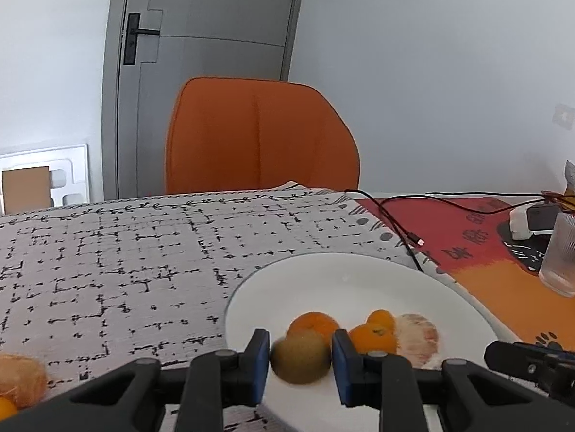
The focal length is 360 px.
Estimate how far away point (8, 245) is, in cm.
30.6
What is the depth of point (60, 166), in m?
1.311
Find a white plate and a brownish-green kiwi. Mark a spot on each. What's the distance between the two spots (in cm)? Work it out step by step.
White plate: pixel (342, 286), depth ~ 31.2 cm
Brownish-green kiwi: pixel (299, 356), depth ~ 13.0 cm
Difference in the image plane ~ 3.7 cm
Depth difference = 31.2 - 13.0 = 18.2 cm
Total distance = sqrt(difference in the image plane**2 + depth difference**2) = sqrt(3.7**2 + 18.2**2) = 18.6 cm
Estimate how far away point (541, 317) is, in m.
0.361
